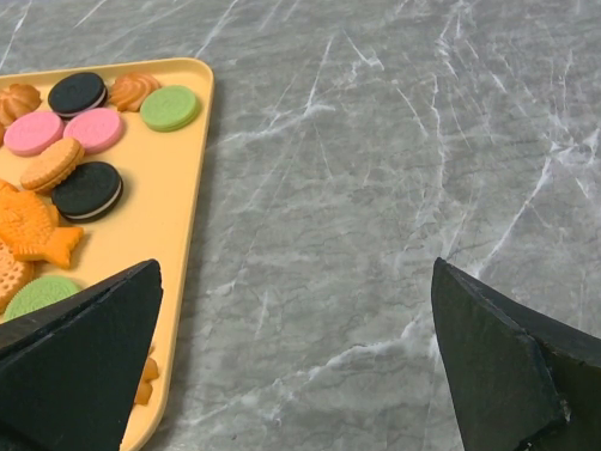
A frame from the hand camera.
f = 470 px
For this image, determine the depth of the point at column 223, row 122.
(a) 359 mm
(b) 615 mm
(a)
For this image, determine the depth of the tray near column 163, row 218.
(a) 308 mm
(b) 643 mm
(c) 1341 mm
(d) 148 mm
(a)
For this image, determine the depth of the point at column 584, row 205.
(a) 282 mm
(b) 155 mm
(a)
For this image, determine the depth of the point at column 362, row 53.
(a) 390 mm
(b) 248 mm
(a)
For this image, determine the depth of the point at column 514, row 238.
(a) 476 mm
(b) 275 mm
(b)
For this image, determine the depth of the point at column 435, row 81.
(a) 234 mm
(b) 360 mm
(b)
